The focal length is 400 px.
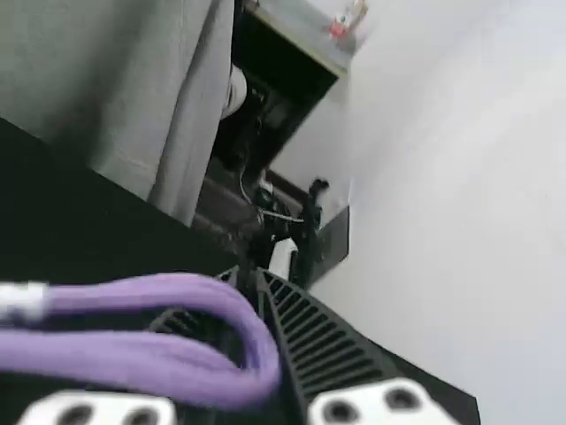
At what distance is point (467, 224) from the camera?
3.017 ft

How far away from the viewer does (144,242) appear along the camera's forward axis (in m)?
0.46

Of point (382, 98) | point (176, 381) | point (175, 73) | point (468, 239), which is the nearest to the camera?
point (176, 381)

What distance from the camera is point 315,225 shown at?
1.64m

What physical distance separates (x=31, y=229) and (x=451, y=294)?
0.78 meters

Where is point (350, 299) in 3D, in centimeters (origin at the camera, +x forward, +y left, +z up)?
(117.0, -21.5, -26.6)

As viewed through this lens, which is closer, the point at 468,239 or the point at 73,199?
the point at 73,199

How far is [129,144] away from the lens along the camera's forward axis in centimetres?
65.3

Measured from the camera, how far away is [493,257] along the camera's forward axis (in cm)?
80.8

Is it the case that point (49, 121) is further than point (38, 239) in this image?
Yes

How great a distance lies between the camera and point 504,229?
0.82 meters

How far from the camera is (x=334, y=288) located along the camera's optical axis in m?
1.28

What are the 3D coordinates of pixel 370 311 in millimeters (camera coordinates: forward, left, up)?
(1064, -247, -272)

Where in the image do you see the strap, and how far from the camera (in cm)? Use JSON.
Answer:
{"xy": [150, 354], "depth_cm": 8.8}

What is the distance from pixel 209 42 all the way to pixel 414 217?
76.7cm

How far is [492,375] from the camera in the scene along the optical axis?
2.222ft

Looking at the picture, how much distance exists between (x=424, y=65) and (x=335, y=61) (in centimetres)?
34.0

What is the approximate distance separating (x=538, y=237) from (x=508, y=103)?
43.6 centimetres
